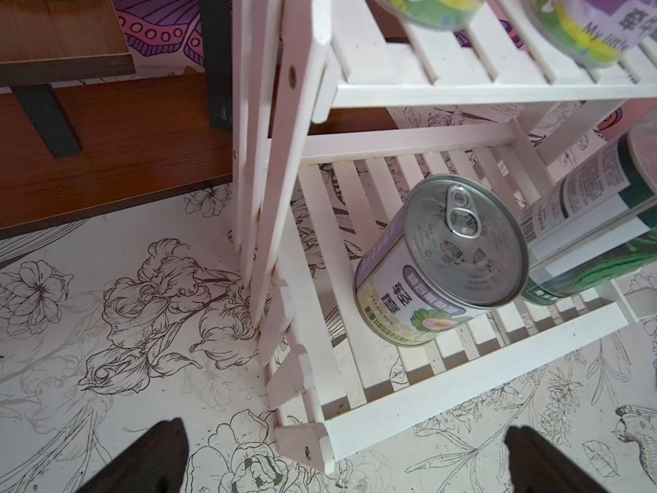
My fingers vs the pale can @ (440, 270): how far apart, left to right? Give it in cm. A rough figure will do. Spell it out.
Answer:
right: five centimetres
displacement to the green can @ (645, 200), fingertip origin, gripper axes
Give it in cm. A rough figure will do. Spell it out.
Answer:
right: sixteen centimetres, up: three centimetres, forward: eleven centimetres
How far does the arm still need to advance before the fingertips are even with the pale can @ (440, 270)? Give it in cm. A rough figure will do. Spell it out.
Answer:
eight centimetres
